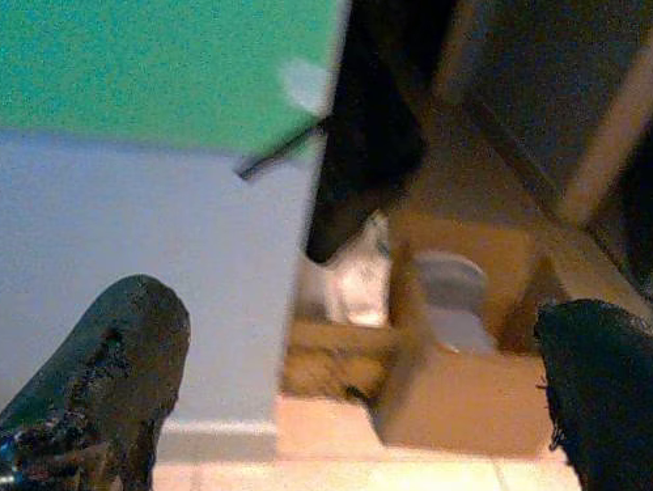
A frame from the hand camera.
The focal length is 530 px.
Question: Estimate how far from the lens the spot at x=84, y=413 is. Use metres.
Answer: It's about 0.063 metres away.

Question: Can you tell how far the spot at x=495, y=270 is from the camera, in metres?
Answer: 1.062 metres or so.

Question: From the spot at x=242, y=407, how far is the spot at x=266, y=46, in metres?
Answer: roughly 0.548 metres

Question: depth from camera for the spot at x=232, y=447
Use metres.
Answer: The camera is 0.842 metres from the spot at x=232, y=447.

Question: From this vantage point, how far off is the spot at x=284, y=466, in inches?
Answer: About 34.3 inches from the camera.

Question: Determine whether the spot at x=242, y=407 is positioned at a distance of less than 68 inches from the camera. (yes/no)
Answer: yes

